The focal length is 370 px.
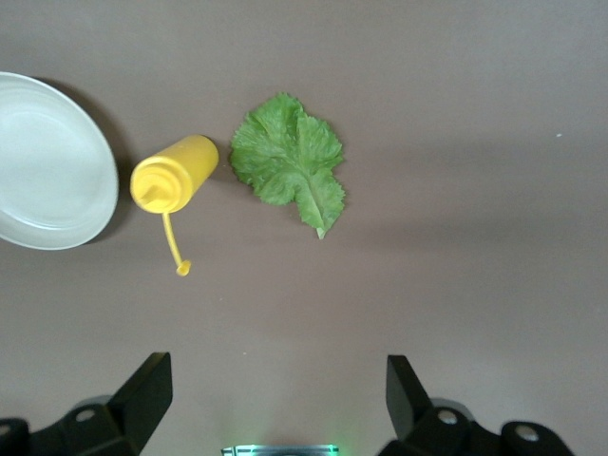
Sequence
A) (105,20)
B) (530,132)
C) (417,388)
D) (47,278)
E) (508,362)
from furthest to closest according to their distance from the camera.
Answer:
(508,362) > (47,278) > (530,132) > (105,20) > (417,388)

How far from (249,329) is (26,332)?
322 millimetres

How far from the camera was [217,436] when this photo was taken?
601 mm

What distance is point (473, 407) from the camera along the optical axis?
1.875 ft

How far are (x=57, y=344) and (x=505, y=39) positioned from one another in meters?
0.693

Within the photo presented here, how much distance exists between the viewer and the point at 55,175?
0.428m

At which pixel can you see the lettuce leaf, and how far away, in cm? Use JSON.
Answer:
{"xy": [290, 161], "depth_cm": 41.1}

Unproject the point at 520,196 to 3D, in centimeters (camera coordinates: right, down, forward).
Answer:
(25.7, -4.0, 44.0)

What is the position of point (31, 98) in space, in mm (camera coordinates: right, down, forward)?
(-295, -141, 392)

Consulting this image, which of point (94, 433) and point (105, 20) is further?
point (105, 20)

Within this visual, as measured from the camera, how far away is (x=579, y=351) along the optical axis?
20.81 inches

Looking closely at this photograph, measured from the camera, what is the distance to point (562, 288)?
19.20 inches

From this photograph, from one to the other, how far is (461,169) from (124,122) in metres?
0.388

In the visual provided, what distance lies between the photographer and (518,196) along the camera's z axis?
44.0 cm

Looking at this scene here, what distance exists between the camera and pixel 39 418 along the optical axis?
587 millimetres

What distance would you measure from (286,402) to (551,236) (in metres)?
0.443

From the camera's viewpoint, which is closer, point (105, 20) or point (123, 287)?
point (105, 20)

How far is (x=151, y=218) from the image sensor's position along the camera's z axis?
45.5 centimetres

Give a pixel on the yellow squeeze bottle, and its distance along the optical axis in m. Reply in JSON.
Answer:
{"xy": [173, 177], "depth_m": 0.283}
